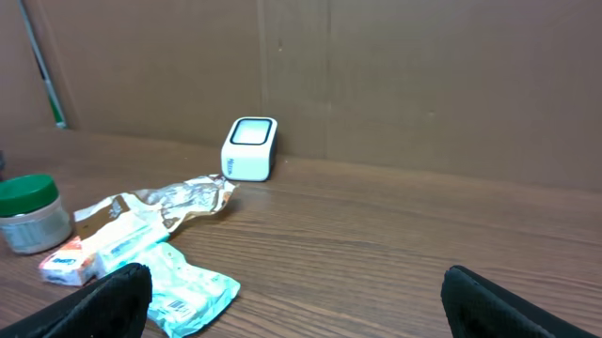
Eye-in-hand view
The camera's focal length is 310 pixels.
Q: in the gripper's frame, how should the end effector translate to align with the teal packet near [195, 291]?
(a) 10.1 cm right, 16.1 cm up
(b) 10.1 cm right, 16.1 cm down
(c) 10.1 cm left, 16.1 cm up
(d) 10.1 cm left, 16.1 cm down
Answer:
(d)
How far in the gripper's pointing direction does the green-lidded jar near [34, 217] lie beyond the fingertips?
(a) 12.1 cm
(b) 23.5 cm
Answer:
(b)
How much further along its pointing direction must the tool tip go to reach the level of the teal packet near [195, 291]?
(a) 14.6 cm
(b) 7.3 cm
Answer:
(a)
Left of the end effector or right of it, where's the green-lidded jar near [34, 217]?
(a) right
(b) left
Answer:
(b)
